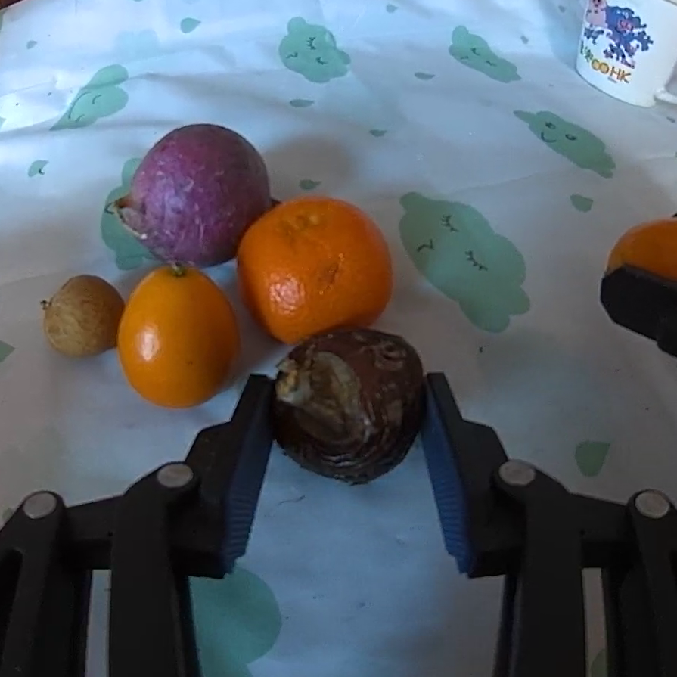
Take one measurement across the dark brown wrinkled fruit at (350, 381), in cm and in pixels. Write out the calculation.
Real size ≈ 3.8 cm
Endpoints: (345, 481), (353, 327)
Apparent size = sqrt((353 - 345)^2 + (481 - 327)^2) = 154 px
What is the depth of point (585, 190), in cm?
20.2
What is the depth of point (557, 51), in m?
0.324
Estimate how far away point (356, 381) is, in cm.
10.3
